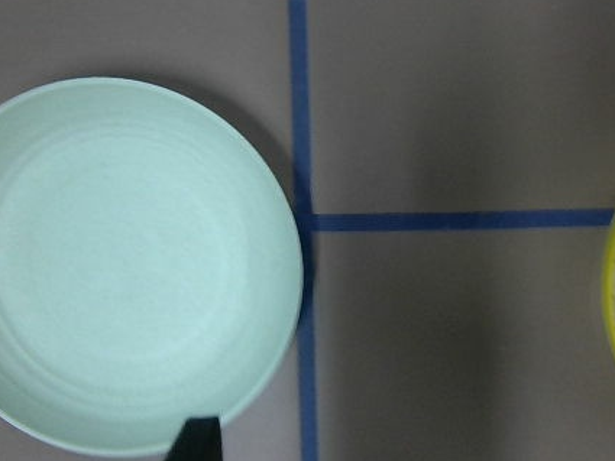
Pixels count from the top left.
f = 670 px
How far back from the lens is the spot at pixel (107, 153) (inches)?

14.9

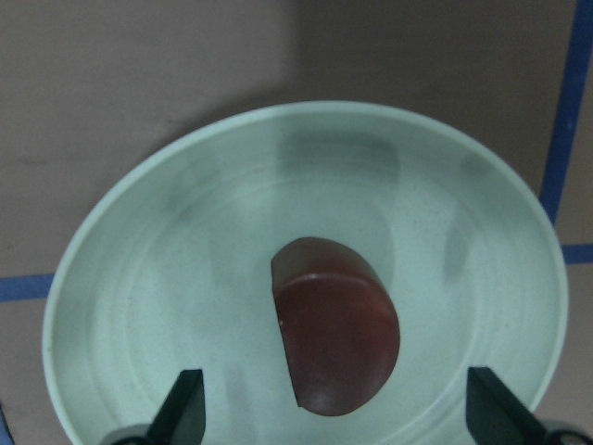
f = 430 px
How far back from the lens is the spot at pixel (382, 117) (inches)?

5.4

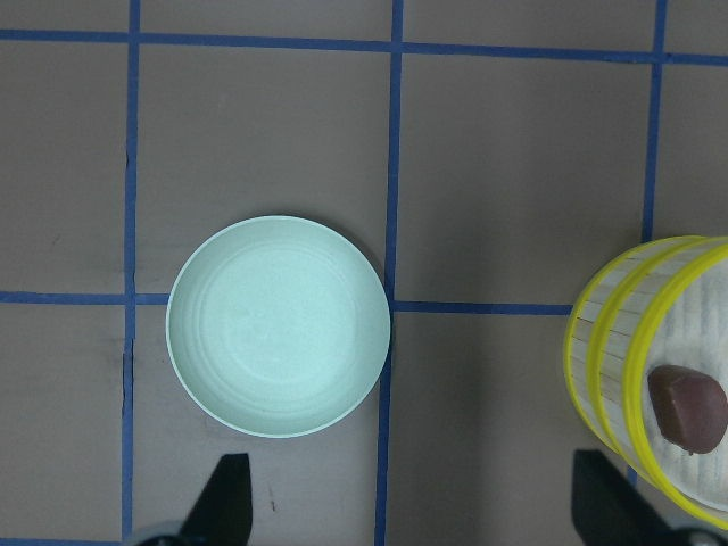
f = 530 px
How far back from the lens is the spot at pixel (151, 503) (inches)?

19.8

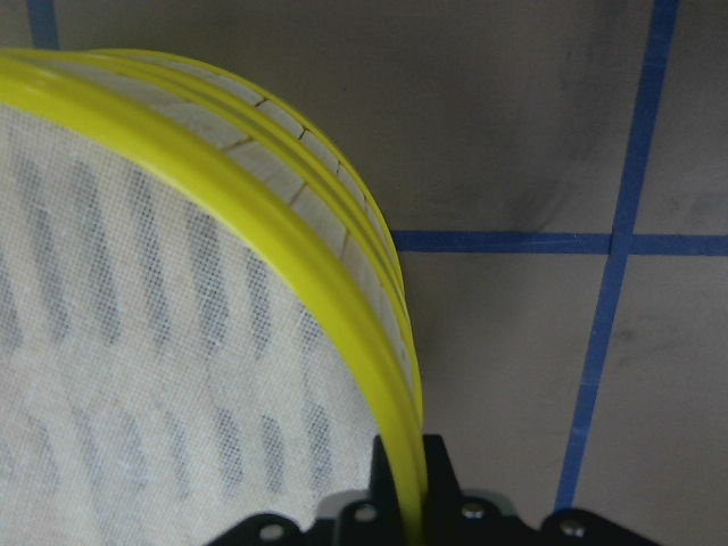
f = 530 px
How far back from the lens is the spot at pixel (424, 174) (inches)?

8.8

